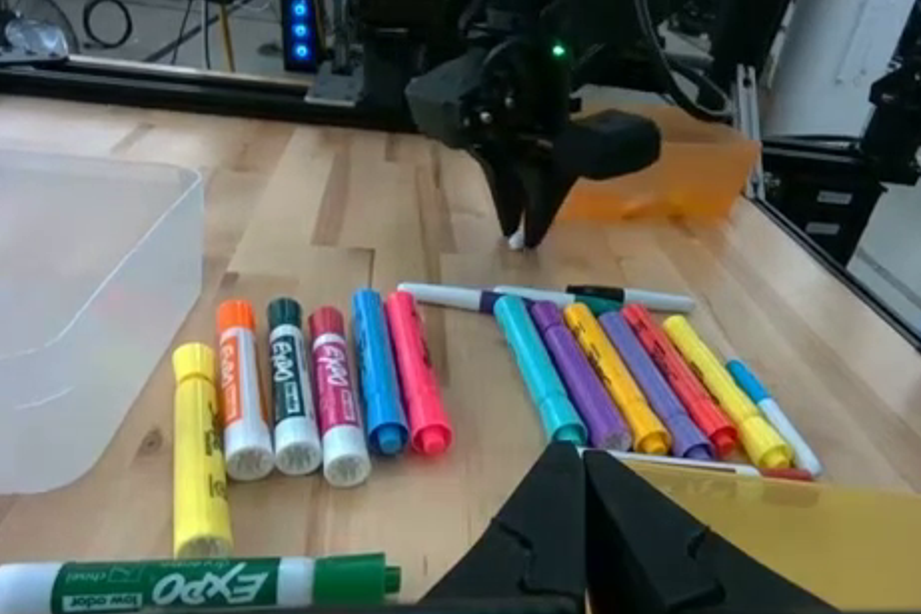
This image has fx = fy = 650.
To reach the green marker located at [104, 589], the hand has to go left.
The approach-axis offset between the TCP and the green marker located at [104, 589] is 0.06 m.
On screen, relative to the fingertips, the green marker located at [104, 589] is lower.
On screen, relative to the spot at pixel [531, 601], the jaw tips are higher.
